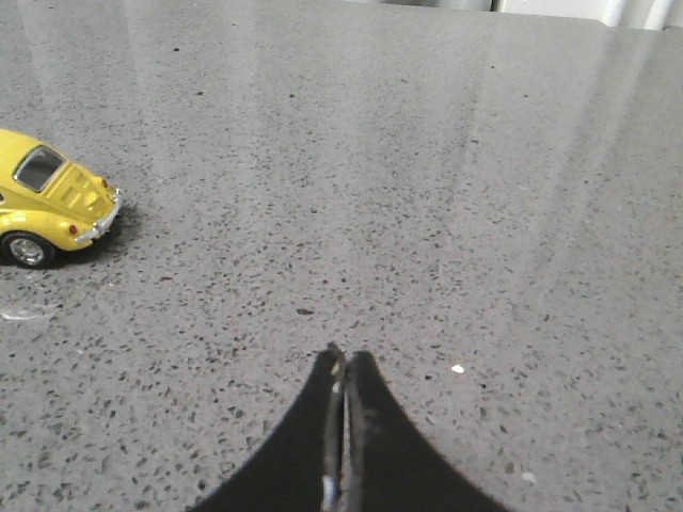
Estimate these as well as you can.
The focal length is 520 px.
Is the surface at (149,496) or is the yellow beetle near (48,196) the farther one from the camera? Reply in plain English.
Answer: Depth comparison of the surface at (149,496) and the yellow beetle near (48,196): the farther is the yellow beetle near (48,196).
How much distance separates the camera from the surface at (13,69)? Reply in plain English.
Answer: The estimated depth of the surface at (13,69) from the camera is 14 in.
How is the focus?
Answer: Mostly sharp, with the gripper blurry.
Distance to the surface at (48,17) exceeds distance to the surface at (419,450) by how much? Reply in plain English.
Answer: The difference in camera distance, the surface at (48,17) minus the surface at (419,450), is 15 in.
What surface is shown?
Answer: It is a smooth, grey, speckled stone-like surface.
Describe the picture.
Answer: A yellow toy car sits at the left edge of a speckled grey surface, with a dark gripper reaching in from the bottom.
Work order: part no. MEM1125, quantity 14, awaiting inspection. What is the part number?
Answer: The part number is MEM1125.
